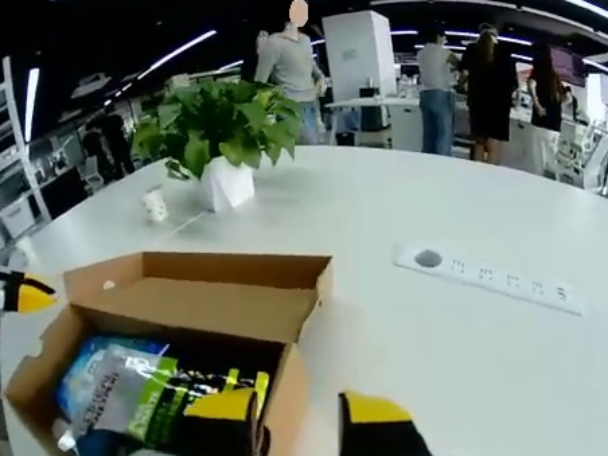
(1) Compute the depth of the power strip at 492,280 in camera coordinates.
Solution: 31.5cm
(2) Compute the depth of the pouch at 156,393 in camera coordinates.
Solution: 16.3cm
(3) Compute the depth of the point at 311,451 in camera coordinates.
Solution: 17.5cm
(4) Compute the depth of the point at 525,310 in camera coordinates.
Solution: 25.9cm
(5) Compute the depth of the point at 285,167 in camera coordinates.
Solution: 87.6cm
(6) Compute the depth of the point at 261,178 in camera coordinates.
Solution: 81.7cm
